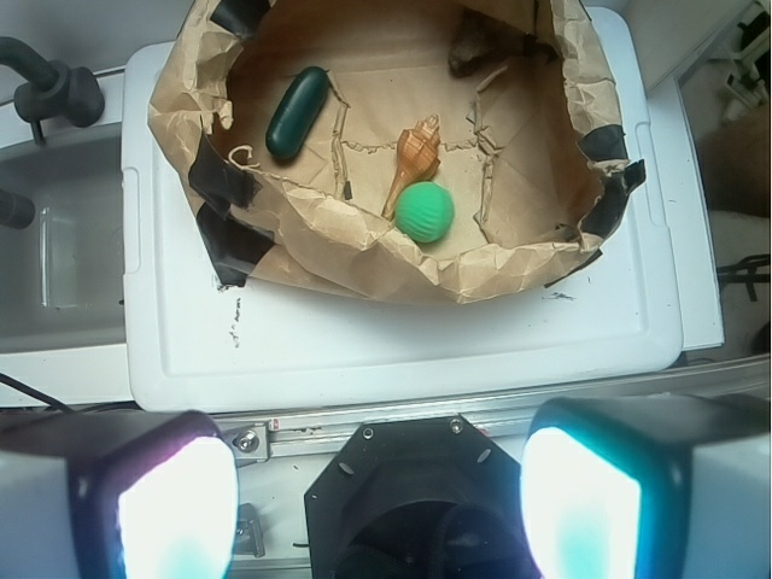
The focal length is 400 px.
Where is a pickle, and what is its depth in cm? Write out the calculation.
Location: (298, 111)
Edge pixels: (273, 158), (320, 68)
Size in pixels = sqrt((320 - 273)**2 + (158 - 68)**2) = 102 px
Physical size ~ 7.3 cm
Distance = focal length * physical size / size in pixels = 400 * 7.3 / 102 = 28.6 cm
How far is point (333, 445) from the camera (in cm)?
26.9
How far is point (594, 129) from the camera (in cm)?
19.2
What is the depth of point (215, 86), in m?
0.210
